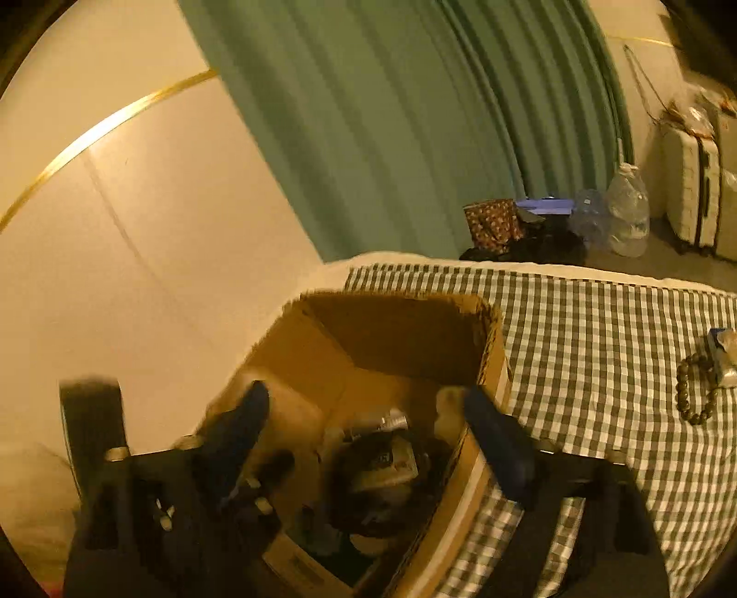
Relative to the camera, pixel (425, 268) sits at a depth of 44.2cm.
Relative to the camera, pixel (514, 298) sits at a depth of 33.2cm.
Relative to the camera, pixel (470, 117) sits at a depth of 118.7cm.
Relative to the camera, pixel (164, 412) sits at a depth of 40.2cm.
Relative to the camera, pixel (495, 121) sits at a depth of 130.3cm.
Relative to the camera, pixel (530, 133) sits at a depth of 126.5cm.
